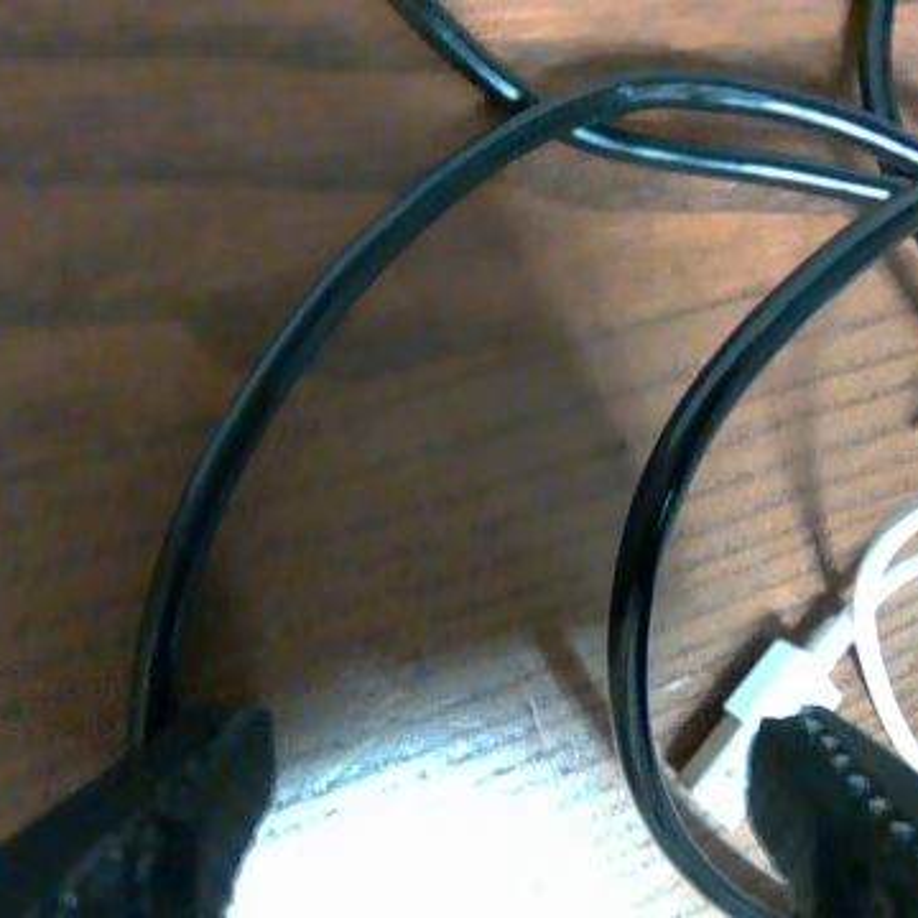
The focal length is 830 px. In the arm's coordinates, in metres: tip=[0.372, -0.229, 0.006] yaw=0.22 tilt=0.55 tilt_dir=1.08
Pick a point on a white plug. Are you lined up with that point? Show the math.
White plug: at (789, 679)
Spot straight below the gripper: (465, 711)
Gap right in the image ≈ 0.046 m
Gap up in the image ≈ 0.001 m
Image right, in the arm's axes = (cos(yaw), sin(yaw)) = (cos(0.22), sin(0.22)) = (0.976, 0.218)
Image up, in the arm's axes = (-sin(yaw), cos(yaw)) = (-0.218, 0.976)
Move = gap right × image right + gap up × image up = 0.046 × (0.976, 0.218) + 0.001 × (-0.218, 0.976) = (0.045, 0.011) m
Target = tip + move = (0.372, -0.229) + (0.045, 0.011) = (0.417, -0.218) m
Distance to move = √(0.045² + 0.011²) = 0.046 m
Lined up (within 0.02 m)? 0.046 ≥ 0.02, so no
